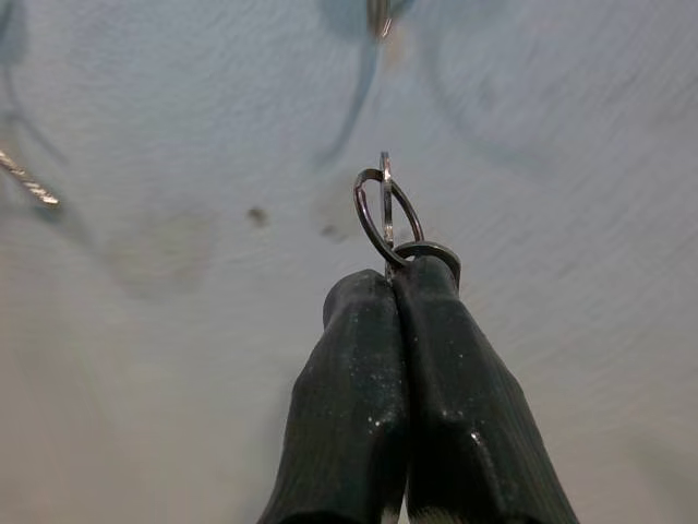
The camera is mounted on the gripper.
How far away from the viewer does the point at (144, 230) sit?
Estimated at 217 millimeters.
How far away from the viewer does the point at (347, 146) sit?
Estimated at 162 millimeters.
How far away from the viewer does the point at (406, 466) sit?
Estimated at 62 millimeters.
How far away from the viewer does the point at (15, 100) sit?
Estimated at 228 millimeters.
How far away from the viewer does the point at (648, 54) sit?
Estimated at 118 millimeters.
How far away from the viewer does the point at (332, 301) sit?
Estimated at 87 millimeters.
